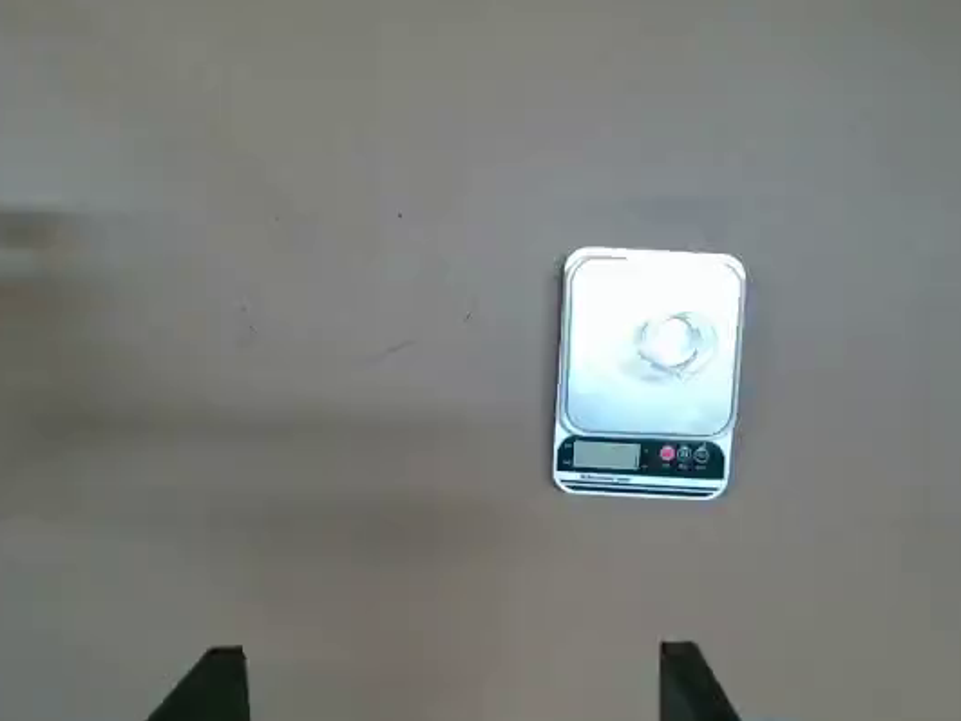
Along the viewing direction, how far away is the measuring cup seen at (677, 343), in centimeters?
~56.4 cm

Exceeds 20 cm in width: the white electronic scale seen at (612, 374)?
no

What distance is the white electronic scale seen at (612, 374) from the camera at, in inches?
~22.4 in

